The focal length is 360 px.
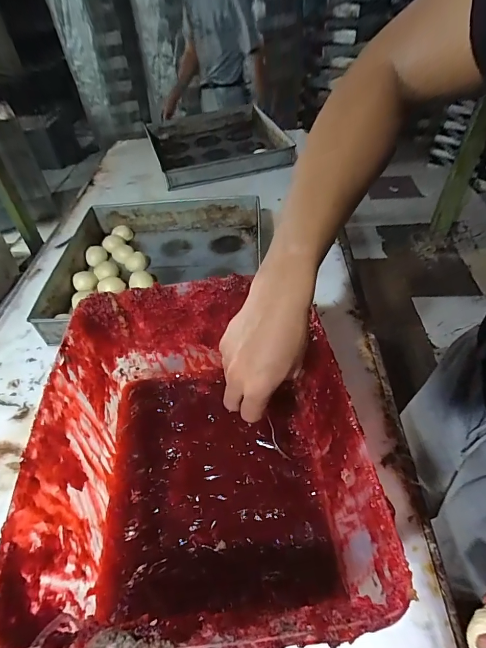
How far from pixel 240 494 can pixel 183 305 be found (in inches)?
9.57

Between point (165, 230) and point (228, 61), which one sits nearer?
point (165, 230)

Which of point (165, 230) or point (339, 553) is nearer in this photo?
point (339, 553)

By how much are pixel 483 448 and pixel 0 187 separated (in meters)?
2.84

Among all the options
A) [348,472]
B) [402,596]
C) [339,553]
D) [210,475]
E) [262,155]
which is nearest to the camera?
[402,596]

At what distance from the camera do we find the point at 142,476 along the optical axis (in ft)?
1.41

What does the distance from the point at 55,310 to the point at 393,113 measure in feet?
2.04

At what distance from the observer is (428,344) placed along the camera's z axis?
6.124ft

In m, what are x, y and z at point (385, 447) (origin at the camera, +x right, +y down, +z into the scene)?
(0.192, 0.170, 0.474)

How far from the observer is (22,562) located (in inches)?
9.46

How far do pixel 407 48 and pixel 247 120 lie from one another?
3.988 feet

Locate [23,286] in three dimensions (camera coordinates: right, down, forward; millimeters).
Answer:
(-500, -79, 811)

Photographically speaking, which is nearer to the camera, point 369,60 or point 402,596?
point 402,596

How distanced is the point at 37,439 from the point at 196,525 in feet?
0.64

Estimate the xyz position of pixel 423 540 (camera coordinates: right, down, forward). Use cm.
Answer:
(20.6, 24.9, 38.4)

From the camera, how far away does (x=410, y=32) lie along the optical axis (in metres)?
0.34

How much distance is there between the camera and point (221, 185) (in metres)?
1.13

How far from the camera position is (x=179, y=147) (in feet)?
4.36

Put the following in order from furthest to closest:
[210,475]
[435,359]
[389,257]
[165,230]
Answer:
[389,257], [435,359], [165,230], [210,475]

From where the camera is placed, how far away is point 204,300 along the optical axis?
458 mm

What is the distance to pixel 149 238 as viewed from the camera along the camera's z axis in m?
0.94

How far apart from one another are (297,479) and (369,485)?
0.554 feet

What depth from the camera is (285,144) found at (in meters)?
1.16
